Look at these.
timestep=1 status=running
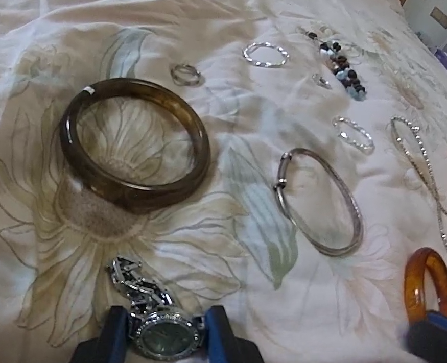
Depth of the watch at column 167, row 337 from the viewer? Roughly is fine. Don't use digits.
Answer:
Ten centimetres.
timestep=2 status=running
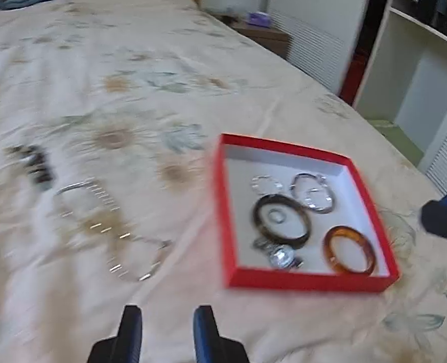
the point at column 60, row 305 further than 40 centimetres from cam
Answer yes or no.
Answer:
No.
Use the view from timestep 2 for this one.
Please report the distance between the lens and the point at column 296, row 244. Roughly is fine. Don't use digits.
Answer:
Thirty-five centimetres.
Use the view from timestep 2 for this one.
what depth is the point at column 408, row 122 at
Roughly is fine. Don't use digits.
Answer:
One hundred seventy-seven centimetres.
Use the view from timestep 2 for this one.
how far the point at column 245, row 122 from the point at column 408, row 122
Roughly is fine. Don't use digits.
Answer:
One hundred seventy-four centimetres.
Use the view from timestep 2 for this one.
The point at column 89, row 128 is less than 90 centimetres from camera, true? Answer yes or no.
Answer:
Yes.
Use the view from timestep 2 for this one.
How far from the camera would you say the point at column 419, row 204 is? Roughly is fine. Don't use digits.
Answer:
Forty-six centimetres.
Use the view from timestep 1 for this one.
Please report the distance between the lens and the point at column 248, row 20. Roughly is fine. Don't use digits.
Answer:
Twenty-nine centimetres.
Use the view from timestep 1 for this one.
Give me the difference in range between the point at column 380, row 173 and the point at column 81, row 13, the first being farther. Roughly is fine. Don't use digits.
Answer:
Four centimetres.
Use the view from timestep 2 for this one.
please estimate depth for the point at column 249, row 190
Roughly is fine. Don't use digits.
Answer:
Forty centimetres.
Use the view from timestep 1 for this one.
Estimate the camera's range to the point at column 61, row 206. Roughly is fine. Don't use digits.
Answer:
Twelve centimetres.
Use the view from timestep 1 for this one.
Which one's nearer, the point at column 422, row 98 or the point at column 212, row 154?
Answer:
The point at column 212, row 154.
